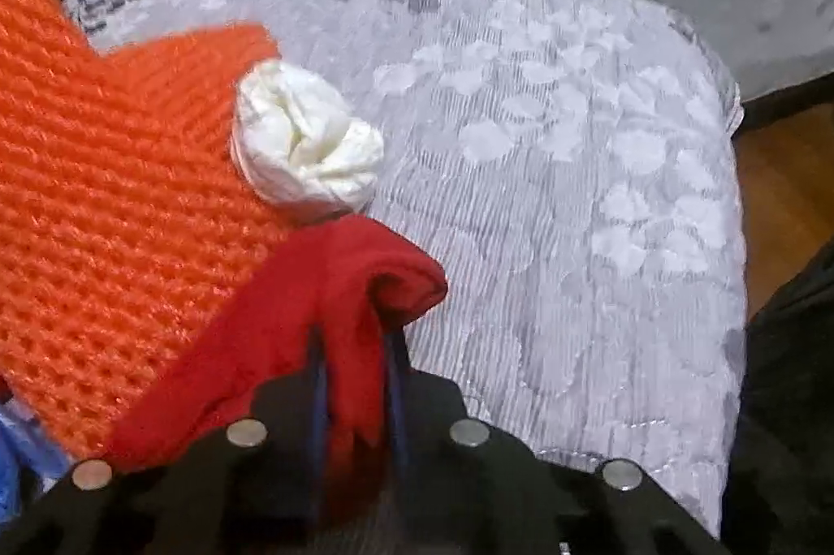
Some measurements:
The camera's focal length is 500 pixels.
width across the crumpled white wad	5.0 cm
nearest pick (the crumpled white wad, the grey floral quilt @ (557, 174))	The crumpled white wad
